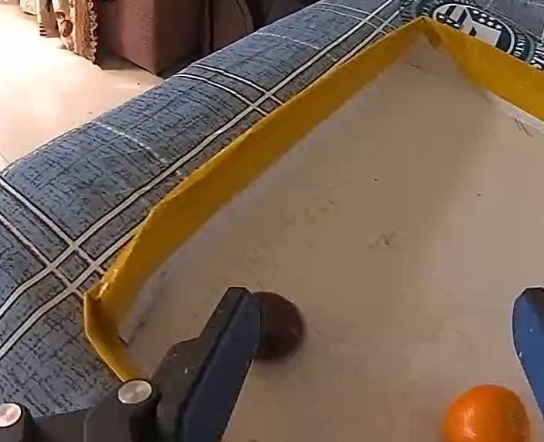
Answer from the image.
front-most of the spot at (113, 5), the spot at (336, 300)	spot at (336, 300)
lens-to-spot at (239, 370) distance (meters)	0.104
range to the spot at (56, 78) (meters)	1.498
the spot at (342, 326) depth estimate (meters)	0.206
